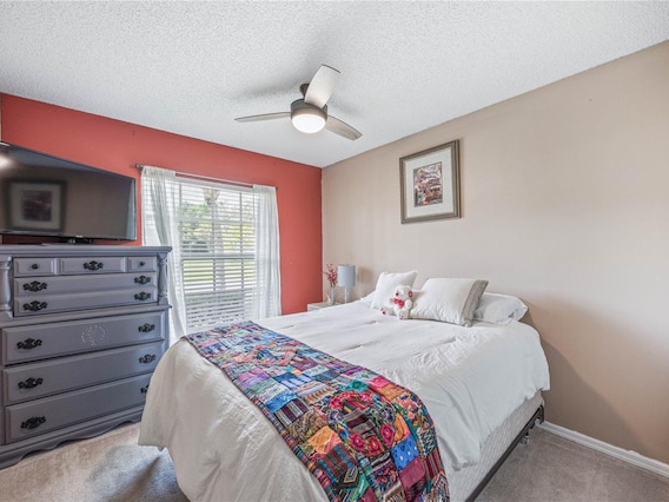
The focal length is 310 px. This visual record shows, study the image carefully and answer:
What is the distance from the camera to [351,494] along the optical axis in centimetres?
87

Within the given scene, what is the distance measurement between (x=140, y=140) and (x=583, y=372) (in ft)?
13.9

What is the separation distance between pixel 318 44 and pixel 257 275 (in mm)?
2634

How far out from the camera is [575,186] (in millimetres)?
2205

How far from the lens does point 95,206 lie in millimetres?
2524

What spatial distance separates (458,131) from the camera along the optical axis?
287 cm

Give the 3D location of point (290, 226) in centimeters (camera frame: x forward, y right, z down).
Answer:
(416, -60, -33)

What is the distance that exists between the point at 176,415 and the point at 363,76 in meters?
2.42

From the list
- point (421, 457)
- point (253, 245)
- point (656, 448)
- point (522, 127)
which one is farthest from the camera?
point (253, 245)

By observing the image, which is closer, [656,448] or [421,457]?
[421,457]

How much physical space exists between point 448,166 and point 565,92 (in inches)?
39.0

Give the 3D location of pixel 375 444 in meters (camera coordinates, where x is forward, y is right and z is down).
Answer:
(1.00, 0.13, 0.63)

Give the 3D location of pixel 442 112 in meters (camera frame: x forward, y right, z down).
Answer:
(2.76, 0.97, -1.25)

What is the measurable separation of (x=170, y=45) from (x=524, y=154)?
104 inches

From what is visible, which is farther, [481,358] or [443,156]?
[443,156]

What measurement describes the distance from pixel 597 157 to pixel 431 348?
178cm

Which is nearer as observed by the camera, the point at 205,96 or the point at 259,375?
the point at 259,375

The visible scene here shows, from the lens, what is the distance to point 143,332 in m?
2.51

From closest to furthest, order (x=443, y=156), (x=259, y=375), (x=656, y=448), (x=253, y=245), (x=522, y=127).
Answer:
(x=259, y=375), (x=656, y=448), (x=522, y=127), (x=443, y=156), (x=253, y=245)

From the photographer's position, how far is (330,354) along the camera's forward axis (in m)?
1.69

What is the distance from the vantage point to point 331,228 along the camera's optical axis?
172 inches

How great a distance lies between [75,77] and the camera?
2.18m

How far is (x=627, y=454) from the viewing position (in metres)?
1.96
